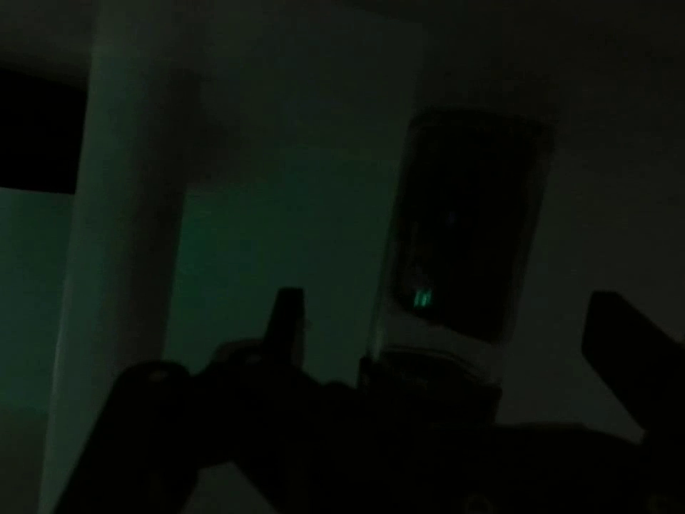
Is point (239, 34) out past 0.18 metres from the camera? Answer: no
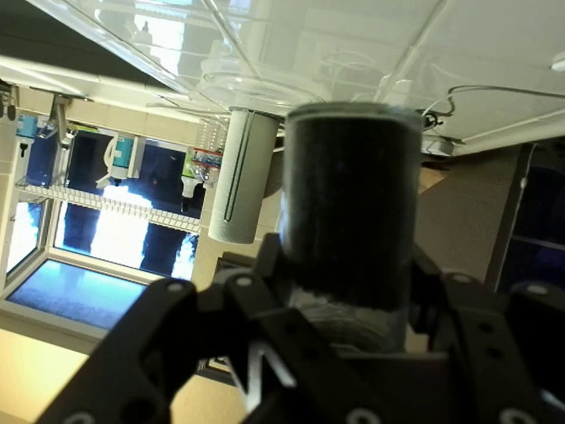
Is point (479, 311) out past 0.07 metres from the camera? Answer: yes
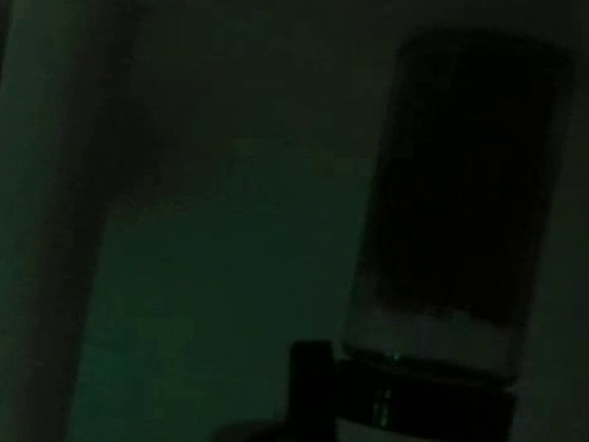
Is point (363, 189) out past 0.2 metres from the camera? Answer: yes
